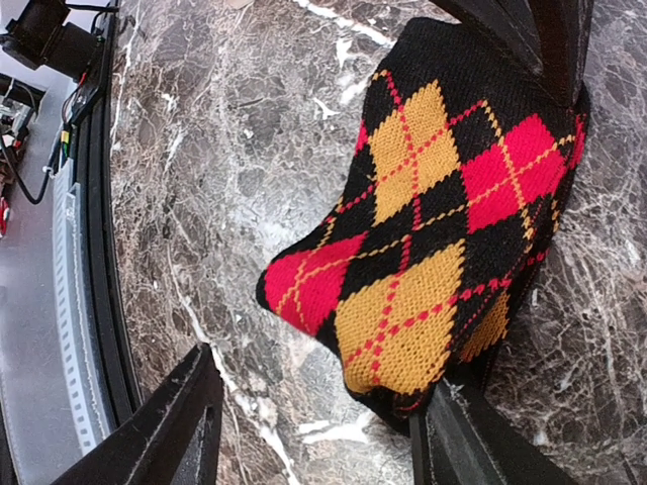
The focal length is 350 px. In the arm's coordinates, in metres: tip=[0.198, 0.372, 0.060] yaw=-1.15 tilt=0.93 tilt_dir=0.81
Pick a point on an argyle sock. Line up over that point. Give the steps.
Argyle sock: pixel (409, 280)
Spot straight below the gripper: (331, 363)
Offset right in the picture ≈ 0.020 m
Offset up in the picture ≈ 0.021 m
Picture right, in the arm's axes = (cos(yaw), sin(yaw)) = (cos(-1.15), sin(-1.15)) = (0.408, -0.913)
Picture up, in the arm's axes = (-sin(yaw), cos(yaw)) = (0.913, 0.408)
Move = offset right * picture right + offset up * picture up = 0.020 * (0.408, -0.913) + 0.021 * (0.913, 0.408) = (0.027, -0.010) m
Target = tip + move = (0.198, 0.372) + (0.027, -0.010) = (0.225, 0.362) m
Length of the move = sqrt(0.027^2 + (-0.010)^2) = 0.029 m
Lined up to begin with (within 0.02 m)? 0.029 >= 0.02, so no
